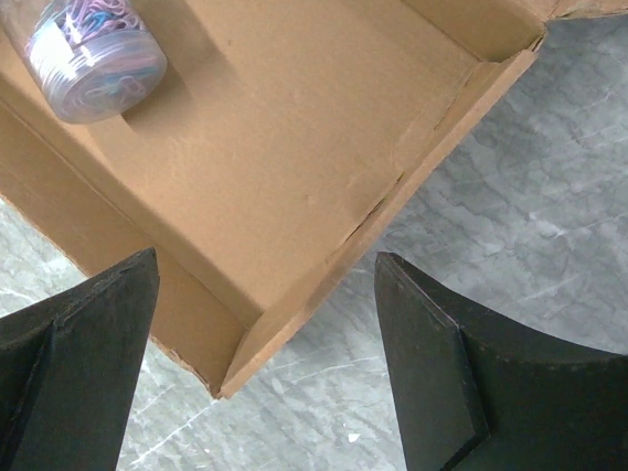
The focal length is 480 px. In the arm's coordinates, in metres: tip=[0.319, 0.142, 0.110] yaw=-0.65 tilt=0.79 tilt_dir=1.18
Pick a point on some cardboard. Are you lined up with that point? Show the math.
Cardboard: at (349, 46)
Spot straight below the gripper: (323, 220)
Error right in the image ≈ 0.012 m
Error up in the image ≈ 0.085 m
Image right, in the arm's axes = (cos(yaw), sin(yaw)) = (cos(-0.65), sin(-0.65)) = (0.796, -0.605)
Image up, in the arm's axes = (-sin(yaw), cos(yaw)) = (0.605, 0.796)
Move = error right × image right + error up × image up = 0.012 × (0.796, -0.605) + 0.085 × (0.605, 0.796) = (0.061, 0.060) m
Goal = tip + move = (0.319, 0.142) + (0.061, 0.060) = (0.380, 0.202) m
Length of the move = √(0.061² + 0.060²) = 0.086 m
Lined up (within 0.02 m)? 0.086 ≥ 0.02, so no
